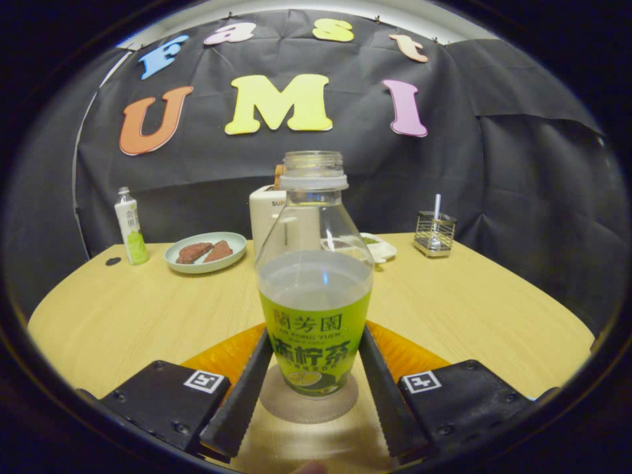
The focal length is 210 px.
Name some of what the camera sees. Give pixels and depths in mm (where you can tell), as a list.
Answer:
- small green-and-white bottle (130,226)
- pale green plate (205,252): 449 mm
- wire holder (434,233)
- wooden table (137,315)
- round brownish coaster (308,406)
- small white dish (382,249): 455 mm

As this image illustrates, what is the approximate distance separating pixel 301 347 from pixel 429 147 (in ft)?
2.587

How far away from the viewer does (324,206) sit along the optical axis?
97 mm

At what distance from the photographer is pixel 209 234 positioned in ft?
1.638

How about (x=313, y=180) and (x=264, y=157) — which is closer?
(x=313, y=180)

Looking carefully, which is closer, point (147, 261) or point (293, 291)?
point (293, 291)

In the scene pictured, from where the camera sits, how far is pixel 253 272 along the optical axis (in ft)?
1.325

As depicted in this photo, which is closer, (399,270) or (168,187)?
(399,270)

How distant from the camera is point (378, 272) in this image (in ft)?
1.246

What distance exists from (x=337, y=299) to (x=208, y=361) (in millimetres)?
79

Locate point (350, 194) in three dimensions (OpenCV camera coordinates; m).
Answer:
(0.104, -0.147, 0.625)

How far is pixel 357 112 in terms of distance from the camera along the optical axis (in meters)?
0.555

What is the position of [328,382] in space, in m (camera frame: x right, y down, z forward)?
(0.009, 0.115, 0.113)

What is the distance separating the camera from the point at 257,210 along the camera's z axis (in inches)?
12.87

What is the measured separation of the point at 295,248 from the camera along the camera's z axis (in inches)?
3.77

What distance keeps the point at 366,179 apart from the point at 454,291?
45.4 cm

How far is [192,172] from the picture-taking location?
0.526m

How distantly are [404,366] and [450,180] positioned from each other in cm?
80.2
